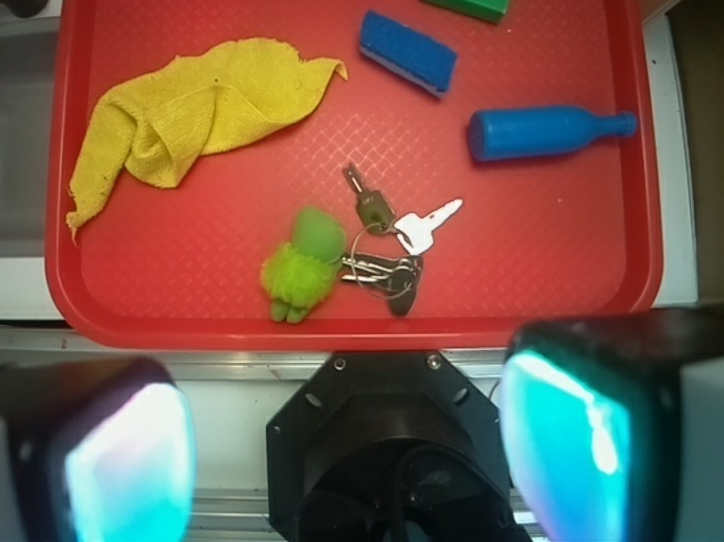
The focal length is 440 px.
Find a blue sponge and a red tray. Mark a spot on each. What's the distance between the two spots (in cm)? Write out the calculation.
Blue sponge: at (408, 50), depth ≈ 31.8 cm
Red tray: at (570, 265), depth ≈ 32.2 cm
Gap in the image plane ≈ 20.1 cm
Depth gap = 32.2 − 31.8 = 0.4 cm
Total distance = √(gap in the image plane² + depth gap²) = √(20.1² + 0.4²) = 20.1 cm
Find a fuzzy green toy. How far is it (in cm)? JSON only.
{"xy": [303, 262], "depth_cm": 29.5}
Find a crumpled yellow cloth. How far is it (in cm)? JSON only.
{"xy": [186, 115], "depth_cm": 30.4}
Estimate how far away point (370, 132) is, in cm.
32.7
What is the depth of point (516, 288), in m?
0.32
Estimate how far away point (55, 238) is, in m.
0.30
